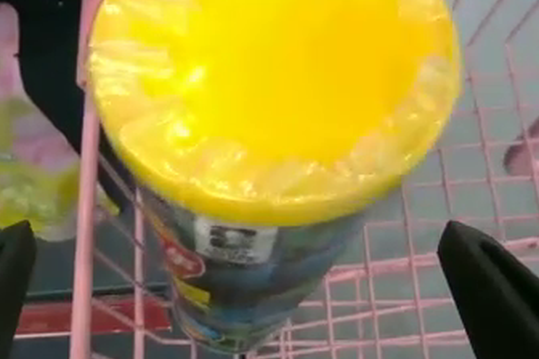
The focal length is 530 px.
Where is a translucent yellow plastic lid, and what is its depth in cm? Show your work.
Location: (276, 72)
Endpoints: (95, 97), (456, 97)
Size in the image = 456 - 95 = 361 px
Real size ≈ 6.3 cm
Distance = focal length * real size / size in the image = 530 * 6.3 / 361 = 9.2 cm
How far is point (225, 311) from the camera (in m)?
0.166
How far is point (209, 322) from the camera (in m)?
0.194
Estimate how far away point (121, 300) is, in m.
0.429
